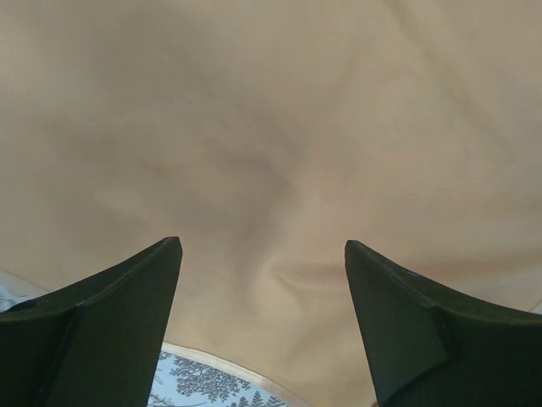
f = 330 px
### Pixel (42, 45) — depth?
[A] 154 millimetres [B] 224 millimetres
[A] 154 millimetres

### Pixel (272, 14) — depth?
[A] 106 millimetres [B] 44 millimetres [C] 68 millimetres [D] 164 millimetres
[D] 164 millimetres

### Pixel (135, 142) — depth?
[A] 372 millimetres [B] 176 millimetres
[B] 176 millimetres

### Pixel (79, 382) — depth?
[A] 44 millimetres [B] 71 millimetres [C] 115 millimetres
[B] 71 millimetres

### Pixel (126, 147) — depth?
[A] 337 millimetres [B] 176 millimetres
[B] 176 millimetres

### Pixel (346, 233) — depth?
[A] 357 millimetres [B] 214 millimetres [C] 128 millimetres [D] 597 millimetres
[B] 214 millimetres

